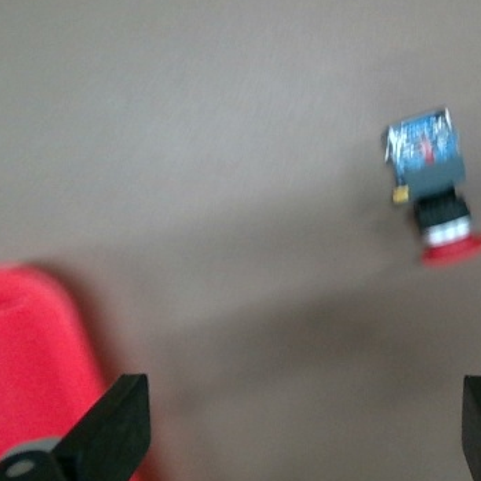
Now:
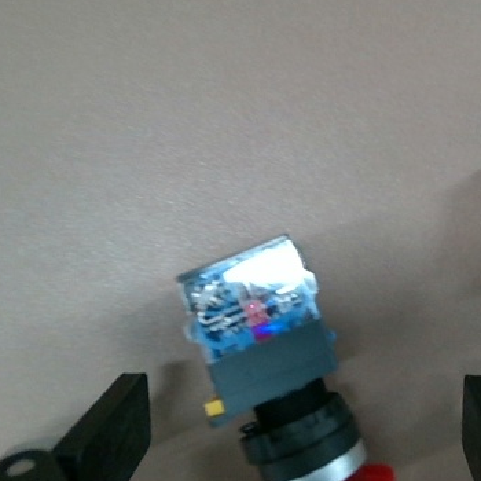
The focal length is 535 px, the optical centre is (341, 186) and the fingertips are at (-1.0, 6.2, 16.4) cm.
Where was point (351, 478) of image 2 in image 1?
[464, 238]
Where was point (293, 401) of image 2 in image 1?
[439, 196]
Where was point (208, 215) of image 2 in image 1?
[397, 92]
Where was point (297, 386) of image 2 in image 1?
[442, 189]
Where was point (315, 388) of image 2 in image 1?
[450, 191]
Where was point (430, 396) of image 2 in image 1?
out of view
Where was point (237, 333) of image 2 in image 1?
[416, 158]
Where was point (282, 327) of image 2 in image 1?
[439, 158]
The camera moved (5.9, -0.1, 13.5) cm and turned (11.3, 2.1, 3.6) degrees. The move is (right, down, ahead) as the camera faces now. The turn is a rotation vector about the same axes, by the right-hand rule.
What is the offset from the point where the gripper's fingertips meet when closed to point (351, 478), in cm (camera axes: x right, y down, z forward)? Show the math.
Match in image 1: (464, 238)
Lens distortion: small
Without the rotation = (464, 238) rotated by (-11.3, -2.1, -3.6) degrees = (454, 339)
Shift in y = 339 - 478 = -139 px
Pixels from centre = 339 - 186 = 153 px
Depth = (focal length × move down - pixels from centre × move ahead) / shift = (535 × (-0.1) - 153 × 13.5) / (-139) = (-53.5 - 2065.5) / (-139) = -2119 / (-139) = 15.2 cm
Right of the camera = (x - centre x) × depth / focal length = (351 - 341) × 15.2 / 535 = 0.3 cm
Down from the camera = (y - centre y) × depth / focal length = (478 - 186) × 15.2 / 535 = 8.3 cm
Offset = (right, down, depth) - fingertips = (0.3, 8.3, 15.2) - (-1.0, 6.2, 16.4) = (1.3, 2.1, -1.2) cm
Between the fingers? no
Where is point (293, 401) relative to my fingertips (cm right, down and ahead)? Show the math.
Match in image 1: (439, 196)
Lens distortion: small
Without the rotation = (439, 196) rotated by (-11.3, -2.1, -3.6) degrees = (425, 297)
Shift in x = 425 - 293 = 132 px
Pixels from centre = 425 - 341 = 84 px
Depth = (focal length × move right - pixels from centre × move ahead) / shift = (535 × 5.9 - 84 × 13.5) / 132 = (3156.5 - 1134) / 132 = 2022.5 / 132 = 15.3 cm
Right of the camera = (x - centre x) × depth / focal length = (293 - 341) × 15.3 / 535 = -1.4 cm
Down from the camera = (y - centre y) × depth / focal length = (401 - 186) × 15.3 / 535 = 6.1 cm
Offset = (right, down, depth) - fingertips = (-1.4, 6.1, 15.3) - (-1.0, 6.2, 16.4) = (-0.4, -0.1, -1.1) cm
Between the fingers? yes
